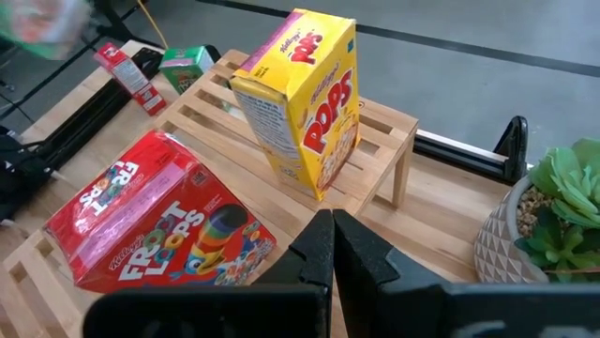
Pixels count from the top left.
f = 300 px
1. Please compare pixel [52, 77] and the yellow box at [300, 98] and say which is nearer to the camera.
The yellow box at [300, 98].
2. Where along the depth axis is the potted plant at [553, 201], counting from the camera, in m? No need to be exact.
~0.25 meters.
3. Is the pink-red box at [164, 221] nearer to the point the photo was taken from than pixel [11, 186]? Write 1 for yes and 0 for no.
1
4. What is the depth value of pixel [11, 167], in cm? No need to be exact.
~54 centimeters.
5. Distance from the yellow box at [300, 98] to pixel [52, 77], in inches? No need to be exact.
~116 inches.
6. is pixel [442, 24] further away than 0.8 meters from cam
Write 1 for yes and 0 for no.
1
